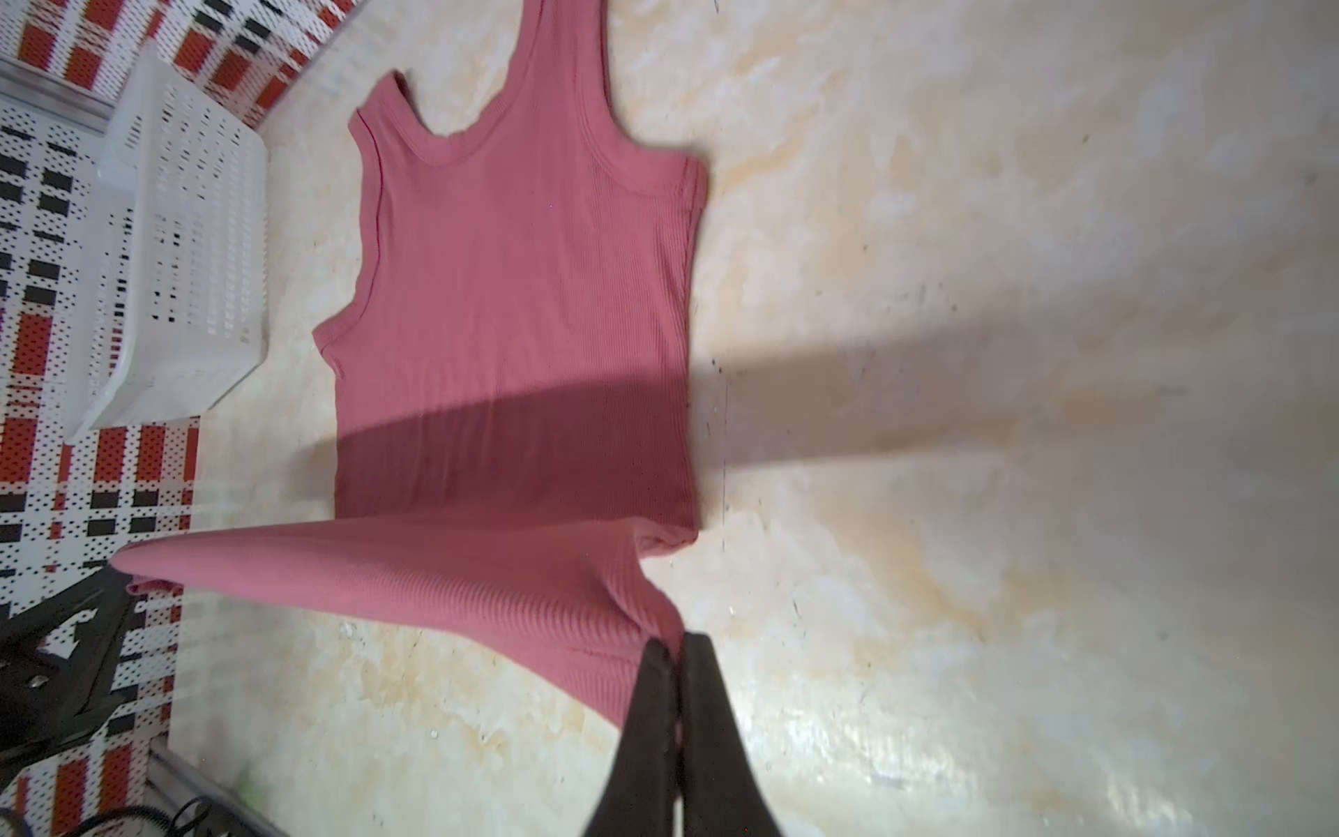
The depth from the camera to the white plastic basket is 43 centimeters.
